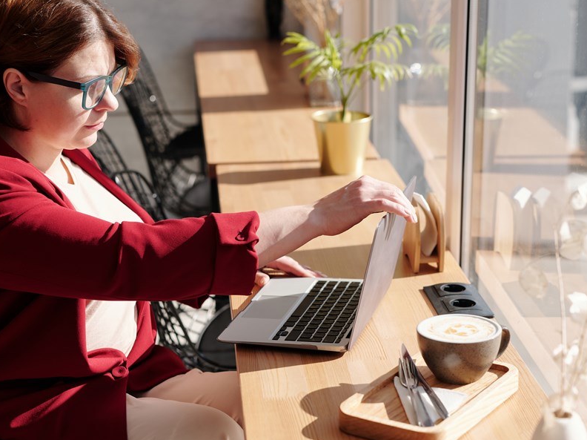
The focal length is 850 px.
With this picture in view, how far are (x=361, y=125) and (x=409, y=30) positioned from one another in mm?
402

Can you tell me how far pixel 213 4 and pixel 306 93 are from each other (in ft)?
4.83

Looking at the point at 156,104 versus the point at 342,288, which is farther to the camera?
the point at 156,104

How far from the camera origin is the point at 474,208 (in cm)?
190

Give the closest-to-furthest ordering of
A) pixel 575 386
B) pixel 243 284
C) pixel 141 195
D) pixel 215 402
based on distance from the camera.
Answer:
pixel 575 386
pixel 243 284
pixel 215 402
pixel 141 195

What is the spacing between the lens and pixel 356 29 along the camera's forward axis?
139 inches

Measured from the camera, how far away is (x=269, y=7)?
464cm

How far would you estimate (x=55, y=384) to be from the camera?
1.45m

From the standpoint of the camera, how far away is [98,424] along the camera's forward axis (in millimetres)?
1423

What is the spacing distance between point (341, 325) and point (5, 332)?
22.5 inches

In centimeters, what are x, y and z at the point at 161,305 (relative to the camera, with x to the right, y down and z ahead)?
(-30, 20, 196)

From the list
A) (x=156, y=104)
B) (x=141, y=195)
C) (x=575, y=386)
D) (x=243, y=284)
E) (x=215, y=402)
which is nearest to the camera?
(x=575, y=386)

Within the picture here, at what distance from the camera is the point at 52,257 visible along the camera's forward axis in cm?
130

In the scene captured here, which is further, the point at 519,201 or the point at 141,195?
the point at 141,195

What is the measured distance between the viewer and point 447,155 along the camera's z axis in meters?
1.98

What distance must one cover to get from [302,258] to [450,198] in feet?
1.22

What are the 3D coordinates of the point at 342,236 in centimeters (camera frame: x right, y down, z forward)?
(12, 4, 207)

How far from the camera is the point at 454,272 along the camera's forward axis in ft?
5.97

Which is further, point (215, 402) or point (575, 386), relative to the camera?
point (215, 402)

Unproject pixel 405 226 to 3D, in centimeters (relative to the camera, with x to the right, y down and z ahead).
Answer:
(24, 1, 180)

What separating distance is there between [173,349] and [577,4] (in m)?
1.23

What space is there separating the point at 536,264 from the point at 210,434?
659 millimetres

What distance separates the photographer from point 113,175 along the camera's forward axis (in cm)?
206
